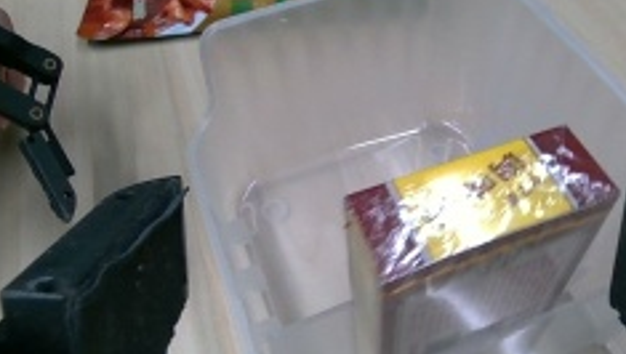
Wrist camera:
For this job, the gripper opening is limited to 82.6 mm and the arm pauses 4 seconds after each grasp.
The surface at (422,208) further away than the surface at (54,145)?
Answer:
No.
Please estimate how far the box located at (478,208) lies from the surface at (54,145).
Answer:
19.7 centimeters.
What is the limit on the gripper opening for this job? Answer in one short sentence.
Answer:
The gripper opening is limited to 82.6 mm.
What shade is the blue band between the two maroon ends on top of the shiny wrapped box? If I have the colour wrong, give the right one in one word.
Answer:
Yellow
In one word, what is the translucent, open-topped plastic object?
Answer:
Bin
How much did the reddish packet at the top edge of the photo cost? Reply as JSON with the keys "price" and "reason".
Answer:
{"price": null, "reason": "The photo doesn't show what the packet cost."}
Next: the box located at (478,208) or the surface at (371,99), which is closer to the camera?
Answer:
The box located at (478,208).
